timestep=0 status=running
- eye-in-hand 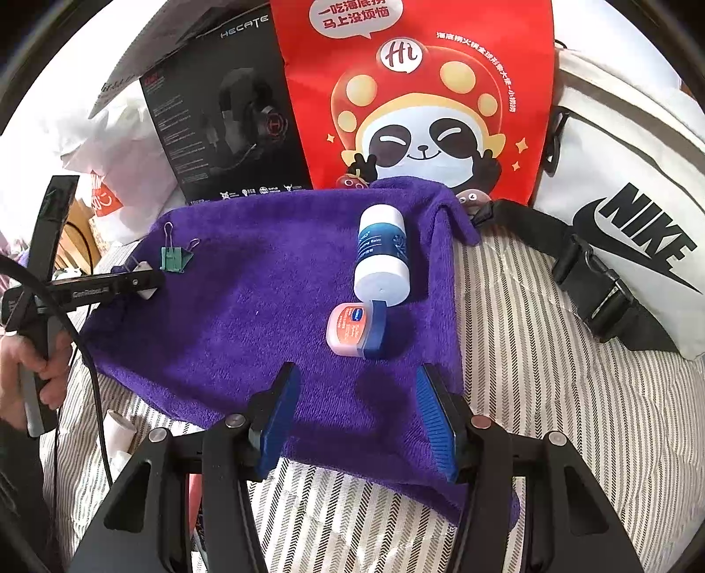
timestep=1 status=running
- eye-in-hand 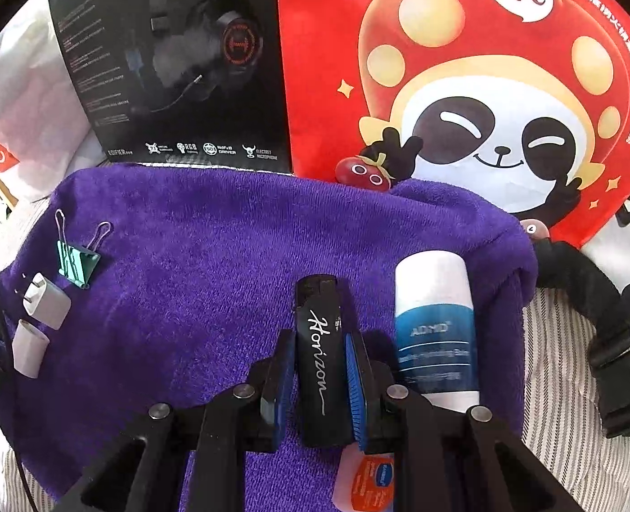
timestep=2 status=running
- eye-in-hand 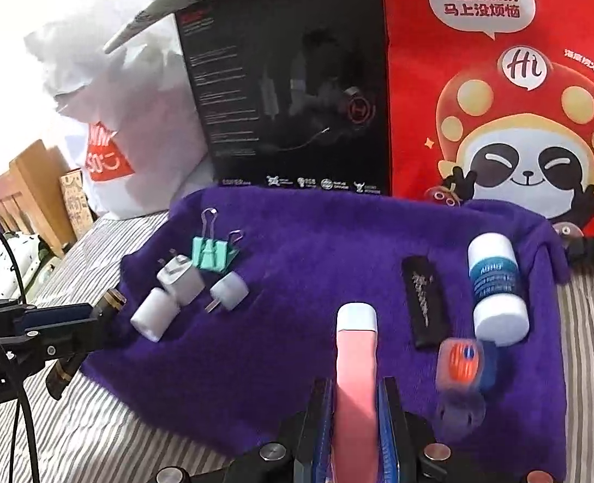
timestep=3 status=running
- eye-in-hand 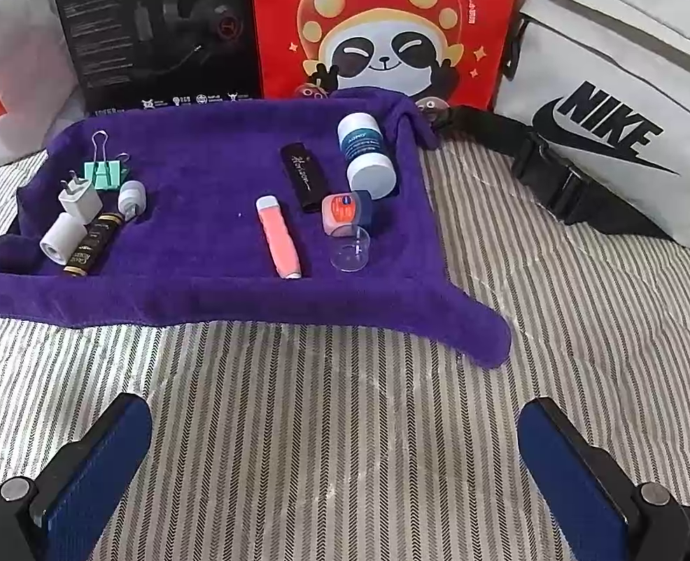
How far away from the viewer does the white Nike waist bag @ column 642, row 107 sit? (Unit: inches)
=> 10.8 in.
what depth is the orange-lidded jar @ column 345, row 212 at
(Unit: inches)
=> 11.6 in.
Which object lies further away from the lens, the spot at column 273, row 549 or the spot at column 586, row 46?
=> The spot at column 586, row 46.
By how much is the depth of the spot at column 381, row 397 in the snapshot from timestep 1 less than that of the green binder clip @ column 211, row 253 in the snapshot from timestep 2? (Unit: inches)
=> 8.4 in.
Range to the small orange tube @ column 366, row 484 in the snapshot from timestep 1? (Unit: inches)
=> 3.0 in.
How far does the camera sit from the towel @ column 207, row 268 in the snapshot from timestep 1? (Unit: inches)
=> 5.8 in.
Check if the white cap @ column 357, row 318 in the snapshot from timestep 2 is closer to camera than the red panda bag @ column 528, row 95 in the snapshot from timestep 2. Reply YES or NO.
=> YES.
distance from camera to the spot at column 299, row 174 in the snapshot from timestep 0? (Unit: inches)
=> 10.7 in.
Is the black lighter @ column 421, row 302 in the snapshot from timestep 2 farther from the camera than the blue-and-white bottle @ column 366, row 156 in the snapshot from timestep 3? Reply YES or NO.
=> NO.
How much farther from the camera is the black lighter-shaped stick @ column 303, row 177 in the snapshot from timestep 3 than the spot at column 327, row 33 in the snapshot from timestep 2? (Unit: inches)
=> 3.5 in.
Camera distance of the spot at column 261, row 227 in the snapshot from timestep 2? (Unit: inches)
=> 12.6 in.
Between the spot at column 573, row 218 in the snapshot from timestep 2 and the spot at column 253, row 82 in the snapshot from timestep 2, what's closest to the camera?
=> The spot at column 573, row 218 in the snapshot from timestep 2.
